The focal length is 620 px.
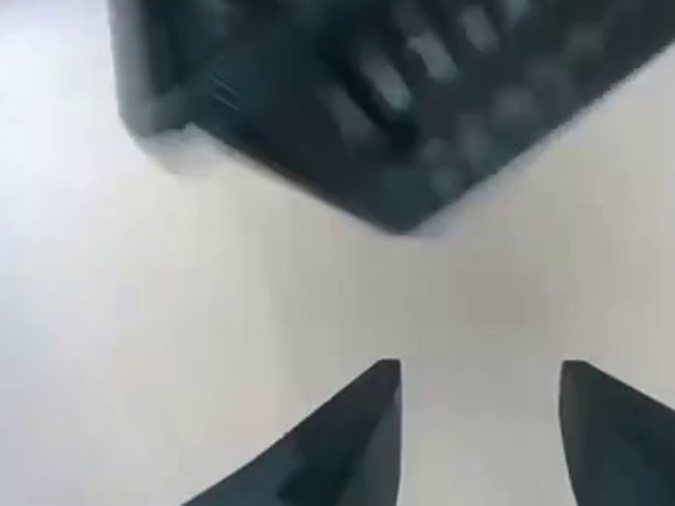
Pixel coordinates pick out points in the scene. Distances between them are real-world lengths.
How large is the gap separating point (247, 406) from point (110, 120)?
0.153 m

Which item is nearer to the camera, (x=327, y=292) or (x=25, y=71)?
(x=327, y=292)

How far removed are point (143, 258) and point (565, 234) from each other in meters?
0.161

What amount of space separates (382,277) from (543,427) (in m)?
0.075

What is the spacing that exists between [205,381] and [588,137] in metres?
0.163

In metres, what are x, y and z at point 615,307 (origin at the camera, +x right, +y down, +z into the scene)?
(0.090, 0.018, 0.188)

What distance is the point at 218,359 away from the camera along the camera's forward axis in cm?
22.3

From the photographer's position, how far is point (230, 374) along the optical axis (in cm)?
21.9

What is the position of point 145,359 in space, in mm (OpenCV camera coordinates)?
(-69, 39, 232)

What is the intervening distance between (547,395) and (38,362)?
187 millimetres

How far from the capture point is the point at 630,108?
0.712 ft

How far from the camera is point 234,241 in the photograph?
0.799 feet

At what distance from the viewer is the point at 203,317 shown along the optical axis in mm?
233

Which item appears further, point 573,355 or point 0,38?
point 0,38

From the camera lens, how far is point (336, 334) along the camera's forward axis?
0.214 meters

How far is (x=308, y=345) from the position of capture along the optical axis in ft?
0.706

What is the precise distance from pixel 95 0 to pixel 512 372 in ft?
0.921

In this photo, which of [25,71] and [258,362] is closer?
[258,362]

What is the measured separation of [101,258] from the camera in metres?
0.259

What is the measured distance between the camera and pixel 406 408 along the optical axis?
0.639 feet

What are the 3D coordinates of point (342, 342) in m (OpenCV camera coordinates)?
(0.002, 0.031, 0.212)
